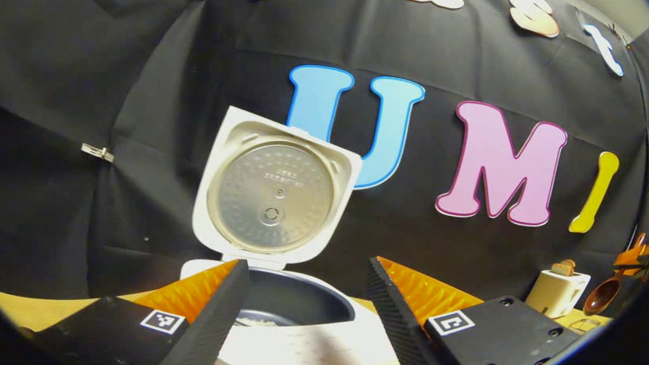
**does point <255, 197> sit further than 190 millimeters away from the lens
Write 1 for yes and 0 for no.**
1

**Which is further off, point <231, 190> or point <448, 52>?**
point <448, 52>

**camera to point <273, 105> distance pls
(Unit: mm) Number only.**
612

